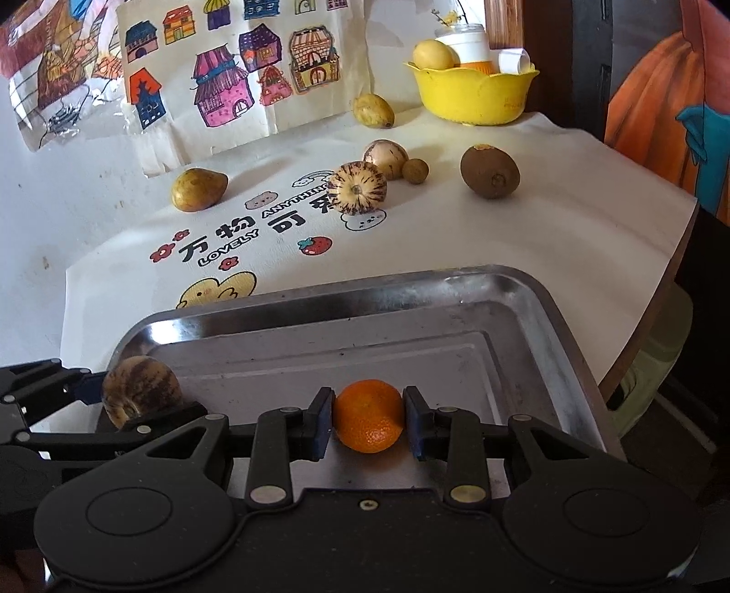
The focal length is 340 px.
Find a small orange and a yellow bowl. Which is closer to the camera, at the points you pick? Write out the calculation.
Small orange: at (369, 417), depth ≈ 12.8 cm
Yellow bowl: at (478, 98), depth ≈ 39.5 cm
Comparison: 12.8 < 39.5
Closer to the camera: small orange
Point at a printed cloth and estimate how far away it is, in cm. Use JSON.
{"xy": [502, 237], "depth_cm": 26.3}
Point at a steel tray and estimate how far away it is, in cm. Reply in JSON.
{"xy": [539, 310], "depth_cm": 18.6}
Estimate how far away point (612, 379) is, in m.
0.17
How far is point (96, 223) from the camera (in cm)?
35.1
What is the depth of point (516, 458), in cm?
7.5
